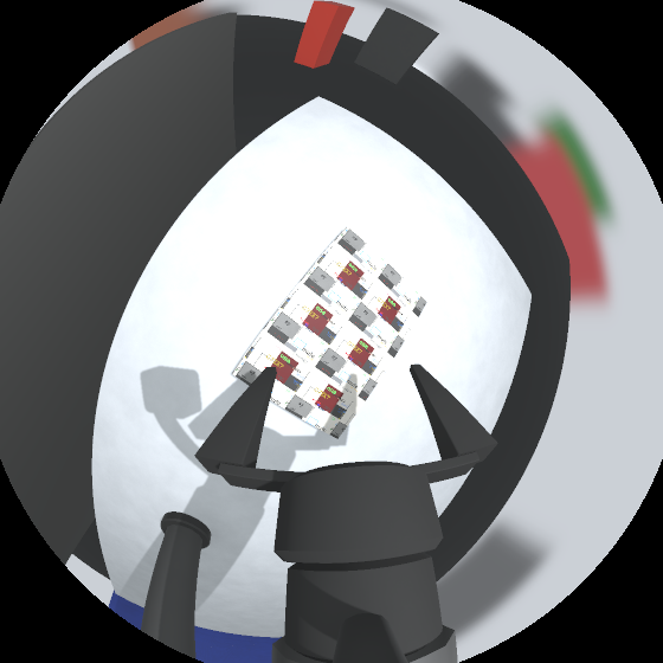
Tell me if pixel (238, 336) is nearer to the camera than 600 millimetres.
yep
Give me the depth of the book at (335, 334).
roughly 262 millimetres
Check: pixel (483, 262) nearer than 830 millimetres to camera?
yep
Measure how far pixel (333, 356) and the book at (335, 334) are from each other.
roughly 27 millimetres
